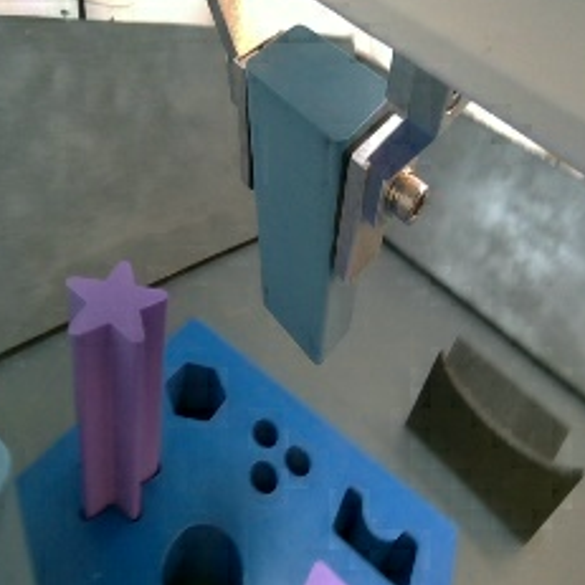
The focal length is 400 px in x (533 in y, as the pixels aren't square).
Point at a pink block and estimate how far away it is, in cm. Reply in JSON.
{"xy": [117, 333], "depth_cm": 16.5}
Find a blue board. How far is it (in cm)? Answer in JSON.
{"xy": [251, 490], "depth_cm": 24.8}
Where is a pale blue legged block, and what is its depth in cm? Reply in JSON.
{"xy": [310, 100], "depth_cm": 11.9}
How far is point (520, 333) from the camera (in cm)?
51.4
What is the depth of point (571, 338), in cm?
49.5
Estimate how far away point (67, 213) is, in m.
0.359
